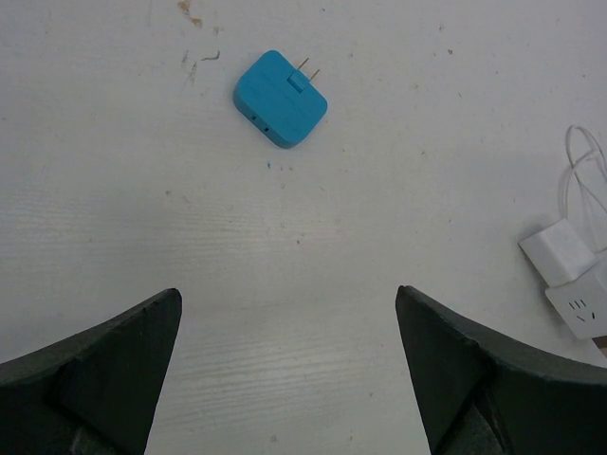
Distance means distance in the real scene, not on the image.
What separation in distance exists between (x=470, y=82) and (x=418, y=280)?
226 mm

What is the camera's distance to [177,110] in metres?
0.26

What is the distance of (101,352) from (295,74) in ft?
0.82

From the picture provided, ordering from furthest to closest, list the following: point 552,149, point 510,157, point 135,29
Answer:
point 552,149
point 510,157
point 135,29

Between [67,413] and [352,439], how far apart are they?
0.863 ft

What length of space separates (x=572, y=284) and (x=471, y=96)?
0.23 meters

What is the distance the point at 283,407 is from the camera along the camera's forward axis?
27.0 centimetres

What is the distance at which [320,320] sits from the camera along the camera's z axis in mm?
290

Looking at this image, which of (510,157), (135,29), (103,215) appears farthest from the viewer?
(510,157)

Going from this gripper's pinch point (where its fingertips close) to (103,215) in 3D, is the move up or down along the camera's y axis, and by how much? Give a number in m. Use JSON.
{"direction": "up", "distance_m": 0.034}

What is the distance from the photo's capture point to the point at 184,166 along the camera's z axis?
0.26 m

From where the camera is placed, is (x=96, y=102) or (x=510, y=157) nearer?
(x=96, y=102)

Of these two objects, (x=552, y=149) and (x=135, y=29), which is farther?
(x=552, y=149)

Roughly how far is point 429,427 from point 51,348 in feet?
0.35

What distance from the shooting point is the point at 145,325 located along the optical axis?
114 millimetres

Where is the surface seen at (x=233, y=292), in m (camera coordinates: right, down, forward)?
(-0.054, 0.044, 0.264)

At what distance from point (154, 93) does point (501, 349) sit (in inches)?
10.23

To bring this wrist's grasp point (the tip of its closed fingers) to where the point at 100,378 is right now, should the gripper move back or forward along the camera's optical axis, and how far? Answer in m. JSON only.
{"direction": "back", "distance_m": 0.060}

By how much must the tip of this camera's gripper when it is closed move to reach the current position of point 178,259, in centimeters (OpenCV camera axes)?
(-8.1, -0.5, 10.2)

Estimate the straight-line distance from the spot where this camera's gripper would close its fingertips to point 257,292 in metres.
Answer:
0.13

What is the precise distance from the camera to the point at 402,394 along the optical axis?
12.41 inches

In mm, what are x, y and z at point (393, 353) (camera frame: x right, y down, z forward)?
(71, 105, 315)

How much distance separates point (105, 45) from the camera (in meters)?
0.24

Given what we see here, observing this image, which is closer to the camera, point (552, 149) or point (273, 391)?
point (273, 391)

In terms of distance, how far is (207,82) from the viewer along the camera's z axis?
0.27 metres

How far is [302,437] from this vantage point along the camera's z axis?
273mm

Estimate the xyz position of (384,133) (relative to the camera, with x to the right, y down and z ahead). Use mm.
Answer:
(68, -89, 338)
